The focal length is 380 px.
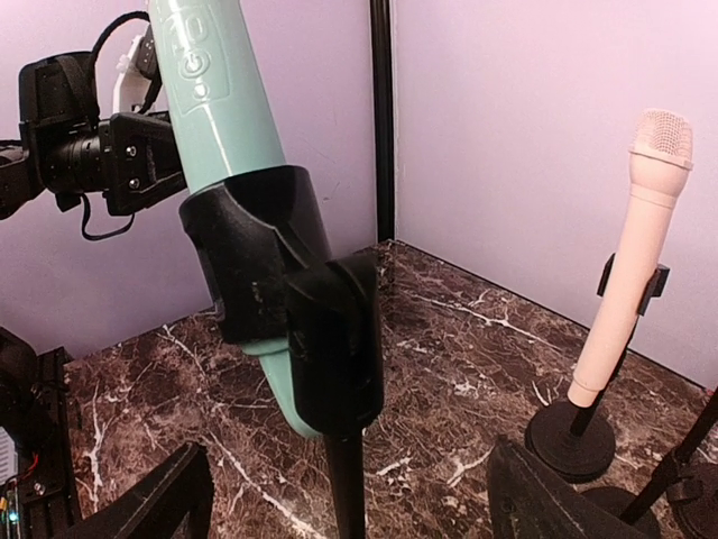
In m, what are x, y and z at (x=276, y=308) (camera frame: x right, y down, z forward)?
(-0.019, 0.010, 0.101)

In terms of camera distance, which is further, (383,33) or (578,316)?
(383,33)

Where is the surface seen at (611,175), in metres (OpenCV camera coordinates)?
(0.379, -0.136, 0.453)

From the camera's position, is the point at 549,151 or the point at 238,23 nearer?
the point at 238,23

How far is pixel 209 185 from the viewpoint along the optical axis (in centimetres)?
10.3

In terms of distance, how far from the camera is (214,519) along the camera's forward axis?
30.1cm

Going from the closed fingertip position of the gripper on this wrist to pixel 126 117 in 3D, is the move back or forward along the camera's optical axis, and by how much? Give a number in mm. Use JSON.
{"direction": "forward", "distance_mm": 105}

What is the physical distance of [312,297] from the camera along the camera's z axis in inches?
3.28

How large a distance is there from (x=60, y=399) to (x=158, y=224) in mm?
318

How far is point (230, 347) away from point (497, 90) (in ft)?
1.923

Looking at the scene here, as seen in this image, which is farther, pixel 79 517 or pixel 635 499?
pixel 79 517

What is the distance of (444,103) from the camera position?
653 millimetres

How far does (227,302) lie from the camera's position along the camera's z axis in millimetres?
104

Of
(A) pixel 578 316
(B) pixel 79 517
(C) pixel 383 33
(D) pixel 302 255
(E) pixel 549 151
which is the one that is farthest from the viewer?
(C) pixel 383 33

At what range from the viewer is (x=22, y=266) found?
0.451 meters

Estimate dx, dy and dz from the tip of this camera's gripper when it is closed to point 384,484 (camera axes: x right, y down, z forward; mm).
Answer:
(35, 158, 244)

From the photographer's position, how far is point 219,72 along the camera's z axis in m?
0.104

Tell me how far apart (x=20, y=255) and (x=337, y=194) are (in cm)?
60.8

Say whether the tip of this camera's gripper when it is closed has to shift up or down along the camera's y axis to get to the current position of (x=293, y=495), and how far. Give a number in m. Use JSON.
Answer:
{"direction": "down", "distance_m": 0.167}

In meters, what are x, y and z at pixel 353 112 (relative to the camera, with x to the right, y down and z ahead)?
(0.011, -0.322, 0.741)

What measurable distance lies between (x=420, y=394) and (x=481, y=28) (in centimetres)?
57.7

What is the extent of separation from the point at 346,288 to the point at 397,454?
34.6 cm

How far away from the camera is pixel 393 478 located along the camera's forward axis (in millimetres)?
343

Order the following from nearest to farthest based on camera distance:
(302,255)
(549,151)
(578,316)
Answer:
1. (302,255)
2. (549,151)
3. (578,316)

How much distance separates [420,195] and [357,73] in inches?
11.28

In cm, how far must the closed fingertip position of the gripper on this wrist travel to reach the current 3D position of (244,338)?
4.6

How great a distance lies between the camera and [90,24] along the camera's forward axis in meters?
0.396
